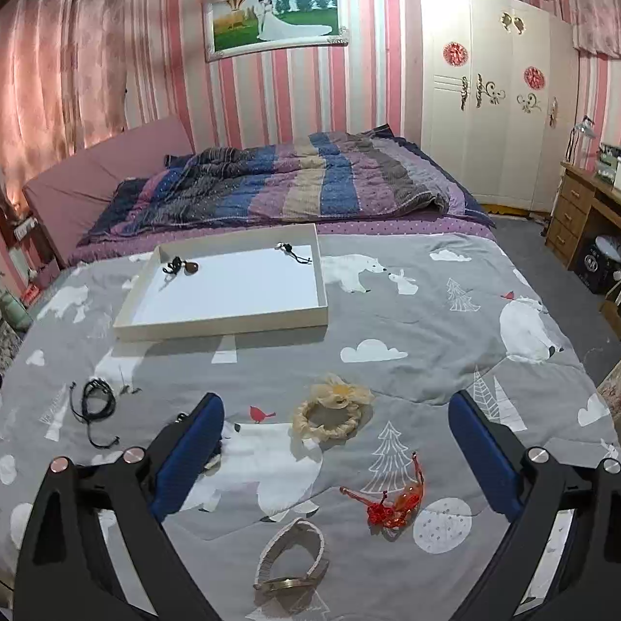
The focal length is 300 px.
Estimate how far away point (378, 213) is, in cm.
117.3
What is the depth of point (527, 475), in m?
0.062
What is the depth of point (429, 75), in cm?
170.1
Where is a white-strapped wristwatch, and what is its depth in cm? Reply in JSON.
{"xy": [288, 534], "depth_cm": 20.4}
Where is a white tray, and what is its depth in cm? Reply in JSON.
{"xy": [245, 286], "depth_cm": 47.5}
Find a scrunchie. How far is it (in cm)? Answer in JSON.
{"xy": [334, 393], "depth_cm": 30.2}
